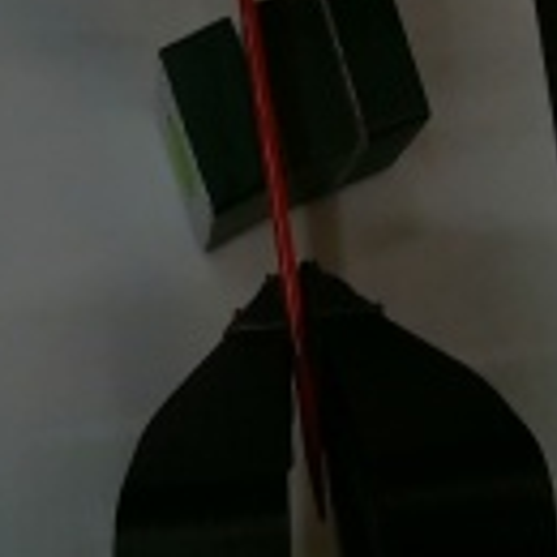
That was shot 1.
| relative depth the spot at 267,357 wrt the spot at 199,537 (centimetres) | 2.8 |
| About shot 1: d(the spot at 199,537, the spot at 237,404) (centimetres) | 1.9 |
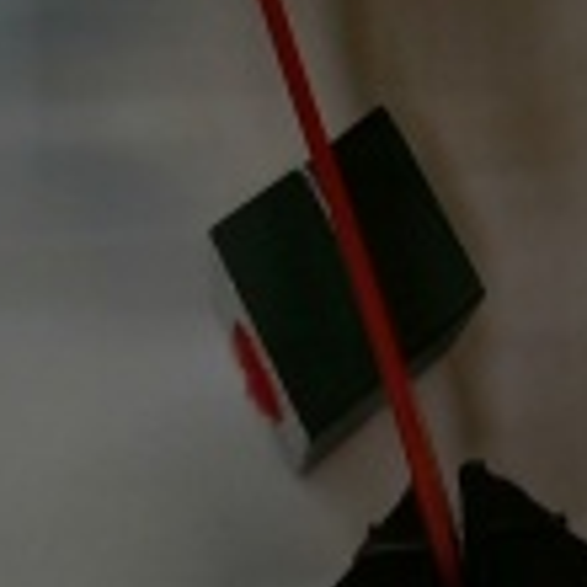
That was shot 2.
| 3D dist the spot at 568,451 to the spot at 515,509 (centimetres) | 7.1 |
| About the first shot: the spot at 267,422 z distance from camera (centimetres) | 8.6 |
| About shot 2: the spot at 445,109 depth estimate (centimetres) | 19.3 |
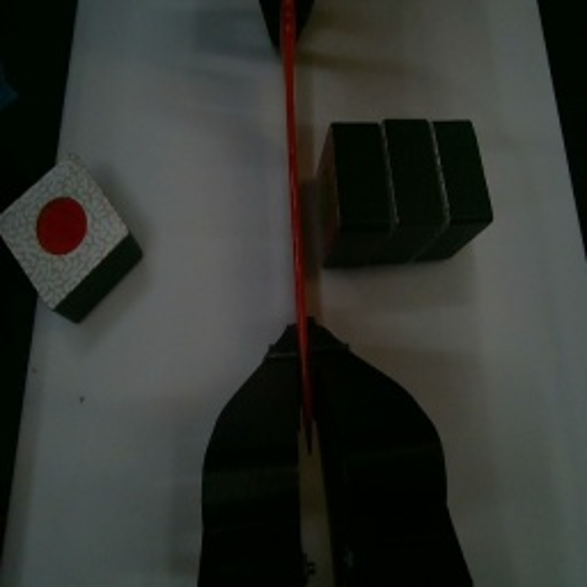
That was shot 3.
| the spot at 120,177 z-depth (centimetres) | 15.5 |
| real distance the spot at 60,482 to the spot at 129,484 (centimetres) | 2.6 |
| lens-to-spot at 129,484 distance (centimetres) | 13.6 |
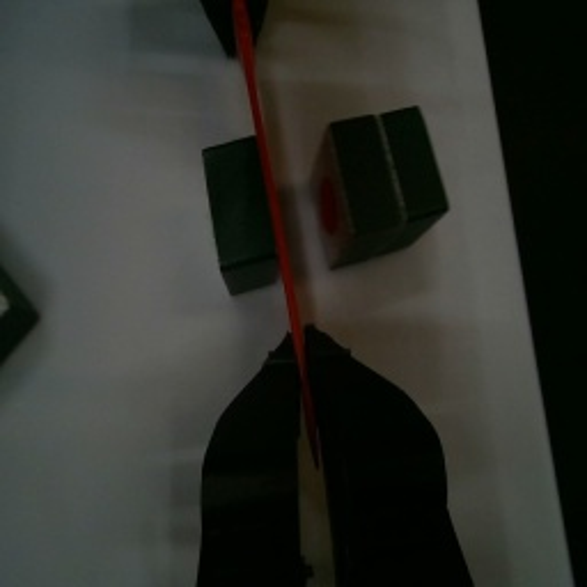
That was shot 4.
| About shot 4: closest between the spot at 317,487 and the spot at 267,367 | spot at 267,367 |
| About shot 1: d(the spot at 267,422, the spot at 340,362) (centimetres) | 1.9 |
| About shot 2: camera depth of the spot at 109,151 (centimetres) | 18.8 |
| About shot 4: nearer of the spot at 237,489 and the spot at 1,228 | spot at 237,489 |
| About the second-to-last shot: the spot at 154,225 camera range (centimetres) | 15.3 |
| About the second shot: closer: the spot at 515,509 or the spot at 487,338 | spot at 515,509 |
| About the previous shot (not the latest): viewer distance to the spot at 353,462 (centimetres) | 7.3 |
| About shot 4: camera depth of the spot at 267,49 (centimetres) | 17.5 |
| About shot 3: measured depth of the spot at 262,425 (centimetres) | 8.2 |
